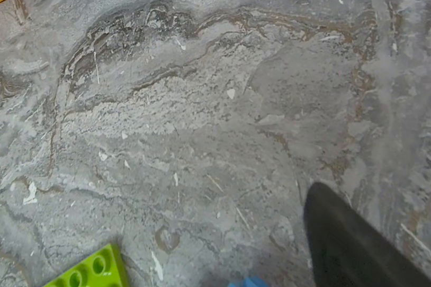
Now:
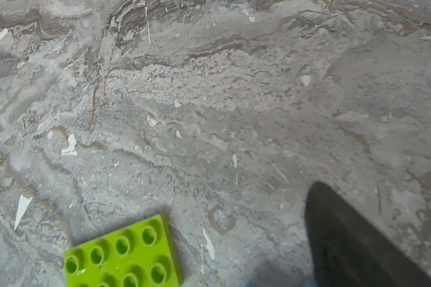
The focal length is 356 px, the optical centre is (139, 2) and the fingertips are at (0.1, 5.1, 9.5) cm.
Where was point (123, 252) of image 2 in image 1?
out of view
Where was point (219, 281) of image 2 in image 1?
out of view
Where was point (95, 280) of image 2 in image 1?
out of view
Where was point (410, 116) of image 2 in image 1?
[318, 110]
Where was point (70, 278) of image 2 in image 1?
out of view
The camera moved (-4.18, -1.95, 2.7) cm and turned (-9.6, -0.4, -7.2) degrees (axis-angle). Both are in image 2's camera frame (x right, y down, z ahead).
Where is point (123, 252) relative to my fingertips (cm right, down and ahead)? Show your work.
In image 1: out of view, so can't triangulate
Estimated depth: about 19.7 cm
Right of the camera: about -0.9 cm
Down from the camera: about 12.9 cm
Offset = (right, down, depth) - fingertips = (-0.9, 12.9, 19.7) - (0.1, 5.1, 9.5) = (-1.0, 7.8, 10.2) cm
If I closed now, would that point be between the fingertips? no
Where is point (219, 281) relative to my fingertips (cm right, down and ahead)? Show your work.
In image 1: out of view, so can't triangulate
Estimated depth: about 18.5 cm
Right of the camera: about 4.2 cm
Down from the camera: about 13.6 cm
Offset = (right, down, depth) - fingertips = (4.2, 13.6, 18.5) - (0.1, 5.1, 9.5) = (4.1, 8.5, 9.0) cm
If I closed now, would that point be between the fingertips? no
